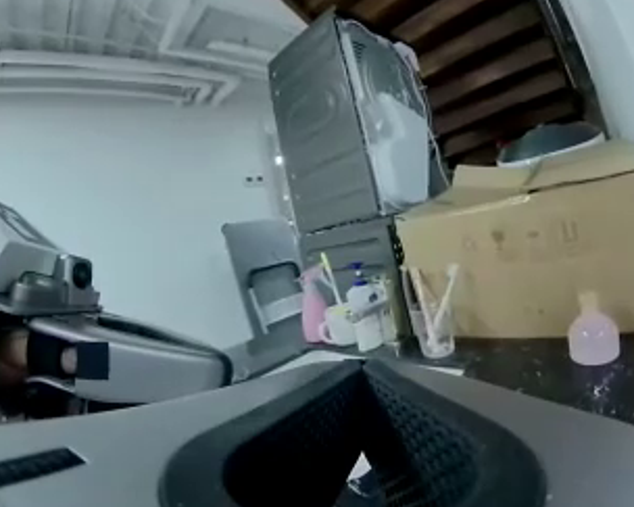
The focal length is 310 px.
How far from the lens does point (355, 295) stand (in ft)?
2.357

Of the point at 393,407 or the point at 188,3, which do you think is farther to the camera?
the point at 188,3

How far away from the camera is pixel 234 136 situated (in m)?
2.801

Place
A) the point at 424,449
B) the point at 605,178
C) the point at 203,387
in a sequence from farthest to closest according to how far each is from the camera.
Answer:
the point at 605,178 → the point at 203,387 → the point at 424,449

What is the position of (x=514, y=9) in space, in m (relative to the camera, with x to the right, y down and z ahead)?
(1.111, -1.407, 1.264)

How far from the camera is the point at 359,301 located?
0.715 meters

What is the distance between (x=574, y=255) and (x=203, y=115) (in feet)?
9.544

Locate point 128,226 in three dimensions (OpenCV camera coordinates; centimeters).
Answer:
(-139.9, -16.4, 223.4)

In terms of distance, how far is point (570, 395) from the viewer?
1.058 feet

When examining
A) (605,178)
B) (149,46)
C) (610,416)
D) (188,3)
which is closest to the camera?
(610,416)

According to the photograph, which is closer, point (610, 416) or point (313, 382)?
point (313, 382)

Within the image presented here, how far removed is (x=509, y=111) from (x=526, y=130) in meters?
0.202

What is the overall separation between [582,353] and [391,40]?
1.389 m

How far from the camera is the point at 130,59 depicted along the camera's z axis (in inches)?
74.35

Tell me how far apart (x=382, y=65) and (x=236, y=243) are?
1.789 metres

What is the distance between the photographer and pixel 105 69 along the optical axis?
1.811 meters

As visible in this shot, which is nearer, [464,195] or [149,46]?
[464,195]

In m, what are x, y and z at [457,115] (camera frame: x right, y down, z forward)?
(1.077, -1.059, 2.124)

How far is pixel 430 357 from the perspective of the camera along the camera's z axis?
1.930 ft

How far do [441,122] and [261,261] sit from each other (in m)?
1.852

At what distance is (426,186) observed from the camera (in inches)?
45.16

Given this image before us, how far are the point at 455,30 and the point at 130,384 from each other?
2.192 metres

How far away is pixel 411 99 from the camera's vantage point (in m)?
1.200
